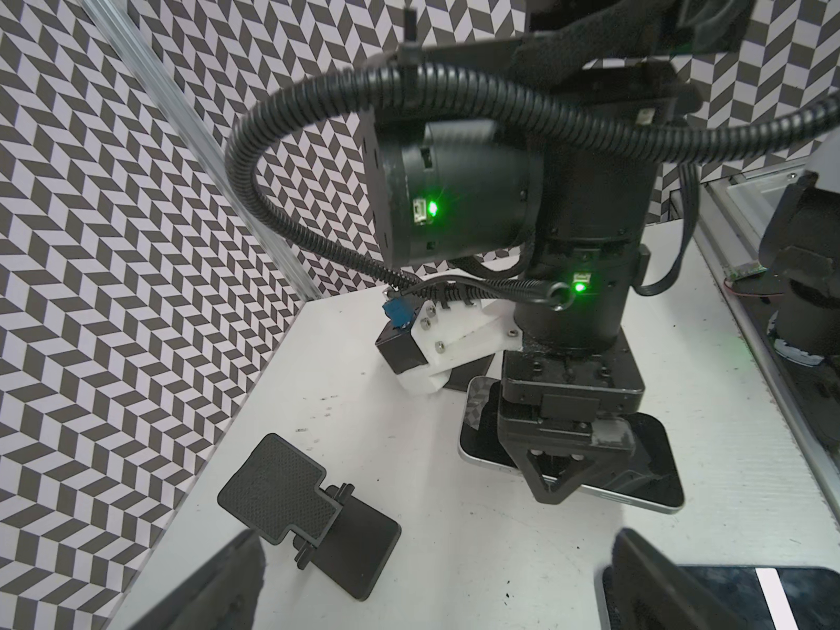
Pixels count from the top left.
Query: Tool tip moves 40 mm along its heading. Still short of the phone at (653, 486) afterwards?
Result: Yep.
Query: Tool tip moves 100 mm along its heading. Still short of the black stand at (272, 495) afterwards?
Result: Yep.
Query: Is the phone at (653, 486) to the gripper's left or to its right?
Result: right
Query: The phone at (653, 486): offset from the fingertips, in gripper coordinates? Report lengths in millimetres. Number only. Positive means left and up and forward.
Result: [-145, -92, 98]
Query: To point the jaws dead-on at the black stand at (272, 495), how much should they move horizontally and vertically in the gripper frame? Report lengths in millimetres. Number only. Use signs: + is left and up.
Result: [133, -166]
